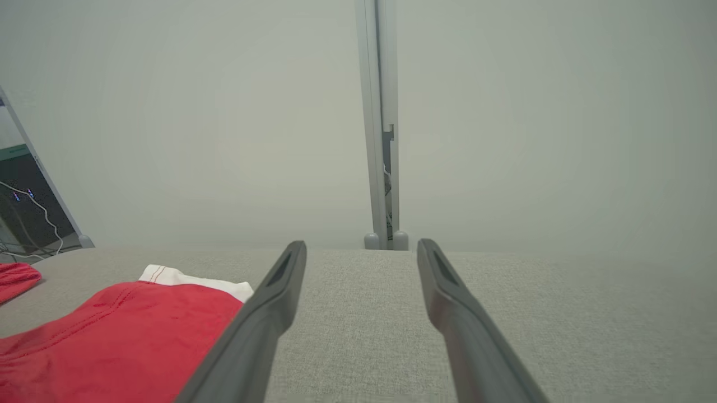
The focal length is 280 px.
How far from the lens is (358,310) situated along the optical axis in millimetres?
287

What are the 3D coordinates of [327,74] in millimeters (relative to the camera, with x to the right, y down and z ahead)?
(-62, -307, 564)

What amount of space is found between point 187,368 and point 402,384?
0.155 metres

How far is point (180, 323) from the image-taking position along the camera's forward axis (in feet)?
0.721

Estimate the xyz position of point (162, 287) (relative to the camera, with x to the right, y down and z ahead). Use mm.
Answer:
(-187, 61, 260)

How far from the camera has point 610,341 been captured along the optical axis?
0.232 metres

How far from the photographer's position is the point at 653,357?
0.213 metres

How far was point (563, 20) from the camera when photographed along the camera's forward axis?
460 millimetres

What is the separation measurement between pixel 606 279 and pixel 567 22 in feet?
1.473

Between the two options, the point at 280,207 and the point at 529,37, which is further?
the point at 280,207

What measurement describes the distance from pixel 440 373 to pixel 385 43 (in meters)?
0.563

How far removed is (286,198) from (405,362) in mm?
560

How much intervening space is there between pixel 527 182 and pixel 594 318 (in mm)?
409

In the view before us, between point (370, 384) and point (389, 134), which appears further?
point (389, 134)

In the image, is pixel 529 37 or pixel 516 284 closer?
pixel 516 284

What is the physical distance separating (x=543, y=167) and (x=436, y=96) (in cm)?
27.2

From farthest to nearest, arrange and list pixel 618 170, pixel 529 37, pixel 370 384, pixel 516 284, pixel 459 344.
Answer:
pixel 618 170, pixel 529 37, pixel 516 284, pixel 370 384, pixel 459 344

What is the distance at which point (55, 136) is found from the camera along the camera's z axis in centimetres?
73.6

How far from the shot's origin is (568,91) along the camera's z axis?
0.506 m

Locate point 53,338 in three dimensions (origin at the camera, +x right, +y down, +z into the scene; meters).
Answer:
(-0.231, 0.087, 0.197)

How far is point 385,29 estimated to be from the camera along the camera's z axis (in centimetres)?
51.9

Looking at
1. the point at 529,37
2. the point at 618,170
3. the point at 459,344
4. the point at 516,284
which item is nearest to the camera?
the point at 459,344

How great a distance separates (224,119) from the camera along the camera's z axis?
64.2 cm
